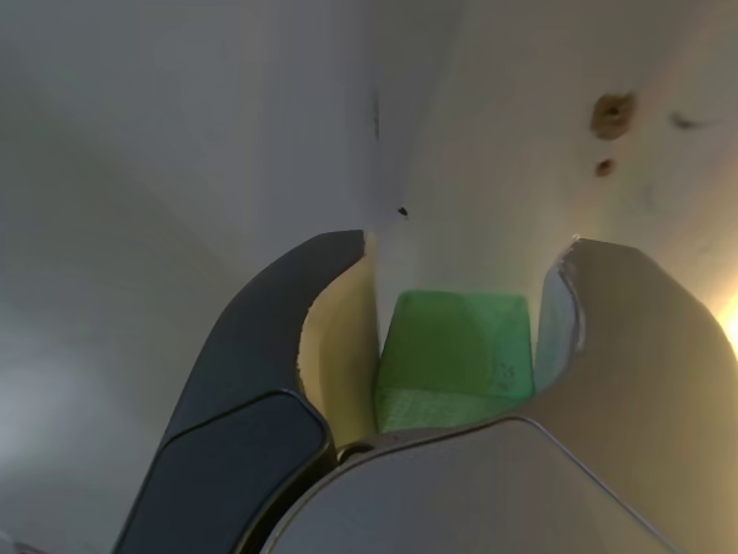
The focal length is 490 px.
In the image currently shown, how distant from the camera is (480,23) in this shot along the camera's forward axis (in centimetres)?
12.1

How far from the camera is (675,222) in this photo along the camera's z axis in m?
0.14

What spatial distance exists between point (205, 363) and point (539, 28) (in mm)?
109

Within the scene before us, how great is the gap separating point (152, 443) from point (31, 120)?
0.18m

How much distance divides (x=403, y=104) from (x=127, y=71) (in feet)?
0.28

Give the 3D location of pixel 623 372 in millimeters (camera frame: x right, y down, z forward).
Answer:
(35, 13, 66)

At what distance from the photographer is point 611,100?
12.4cm

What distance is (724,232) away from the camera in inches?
5.32

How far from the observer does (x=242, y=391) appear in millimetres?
74

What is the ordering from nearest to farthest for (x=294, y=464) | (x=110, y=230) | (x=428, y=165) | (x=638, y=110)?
1. (x=294, y=464)
2. (x=638, y=110)
3. (x=428, y=165)
4. (x=110, y=230)

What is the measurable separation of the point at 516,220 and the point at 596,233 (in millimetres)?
24

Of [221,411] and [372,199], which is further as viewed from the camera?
[372,199]

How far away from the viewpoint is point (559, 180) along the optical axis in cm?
13.8

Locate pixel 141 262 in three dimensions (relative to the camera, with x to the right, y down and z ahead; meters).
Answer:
(-0.091, -0.006, 0.195)

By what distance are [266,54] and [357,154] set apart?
0.124 feet

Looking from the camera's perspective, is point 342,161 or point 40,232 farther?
point 40,232

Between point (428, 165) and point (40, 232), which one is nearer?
point (428, 165)

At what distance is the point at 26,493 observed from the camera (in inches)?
13.68

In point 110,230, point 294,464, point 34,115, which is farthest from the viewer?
point 110,230

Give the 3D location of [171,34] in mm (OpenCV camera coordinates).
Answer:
(-57, -70, 141)

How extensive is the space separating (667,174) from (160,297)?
0.19m

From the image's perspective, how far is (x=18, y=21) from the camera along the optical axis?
0.495 ft

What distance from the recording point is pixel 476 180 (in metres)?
0.14
